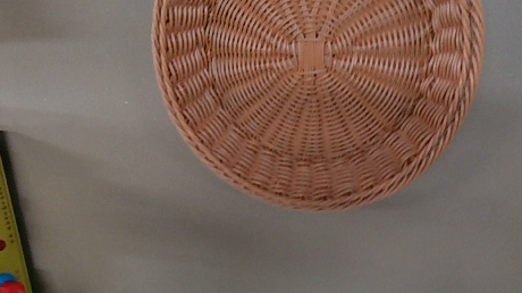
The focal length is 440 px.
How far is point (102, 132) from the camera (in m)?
0.516
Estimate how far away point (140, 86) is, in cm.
48.4
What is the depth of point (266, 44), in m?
0.428
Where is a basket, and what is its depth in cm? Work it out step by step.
Location: (319, 43)
Endpoints: (156, 65), (480, 65)
Size in the image = 480 − 156 = 324 px
Actual size ≈ 28.7 cm
Depth = focal length × actual size / size in the image = 440 × 28.7 / 324 = 39.0 cm
